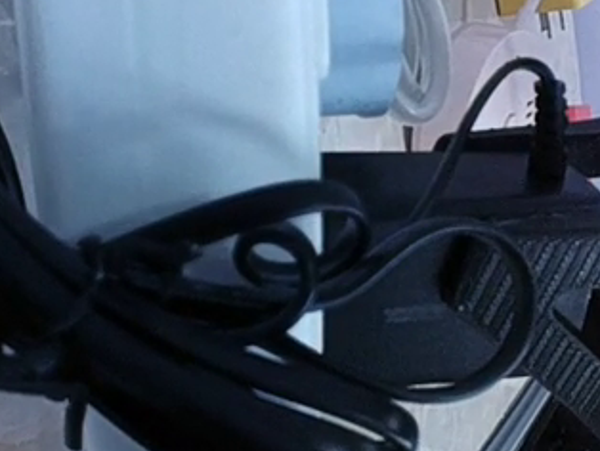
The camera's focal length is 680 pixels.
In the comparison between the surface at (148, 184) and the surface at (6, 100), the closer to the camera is the surface at (148, 184).
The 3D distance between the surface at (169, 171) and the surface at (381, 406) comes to 0.034 metres.
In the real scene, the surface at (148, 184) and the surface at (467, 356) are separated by 0.065 metres, point to point.
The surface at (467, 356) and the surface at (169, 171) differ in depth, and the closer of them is the surface at (169, 171).
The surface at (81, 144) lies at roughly 0.064 metres from the camera.
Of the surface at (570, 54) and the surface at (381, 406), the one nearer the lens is the surface at (381, 406).
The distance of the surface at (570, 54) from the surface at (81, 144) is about 0.652 metres.
